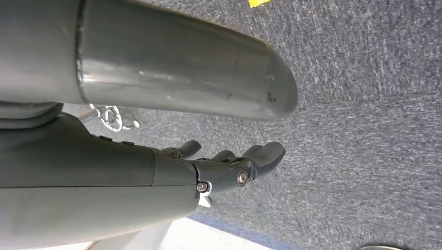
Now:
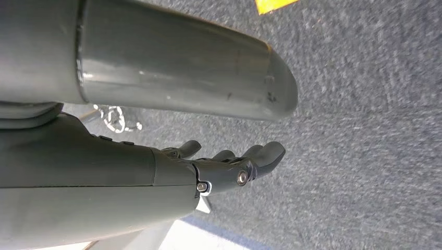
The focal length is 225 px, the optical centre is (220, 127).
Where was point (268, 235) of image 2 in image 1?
[268, 226]
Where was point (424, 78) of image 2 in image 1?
[413, 65]
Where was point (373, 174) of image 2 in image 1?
[367, 162]
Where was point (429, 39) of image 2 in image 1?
[417, 26]
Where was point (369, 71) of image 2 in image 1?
[360, 60]
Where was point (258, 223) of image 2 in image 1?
[258, 215]
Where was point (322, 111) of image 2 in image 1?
[316, 102]
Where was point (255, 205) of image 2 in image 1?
[254, 198]
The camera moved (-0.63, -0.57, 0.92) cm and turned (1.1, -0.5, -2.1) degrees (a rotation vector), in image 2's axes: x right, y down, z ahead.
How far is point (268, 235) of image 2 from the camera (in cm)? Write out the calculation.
In image 1: (268, 226)
Lens distortion: small
Corrected for the turn = (268, 226) rotated by (-1.1, 0.5, 2.1) degrees = (267, 233)
Shift in y = 233 - 235 = -2 px, too small to triangulate
Depth by eye: about 125.5 cm
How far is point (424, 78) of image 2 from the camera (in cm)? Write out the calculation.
In image 1: (413, 65)
Lens distortion: small
Corrected for the turn = (413, 65) rotated by (-1.1, 0.5, 2.1) degrees = (418, 76)
Shift in x = 418 - 424 = -6 px, too small to triangulate
Depth by eye: about 50.4 cm
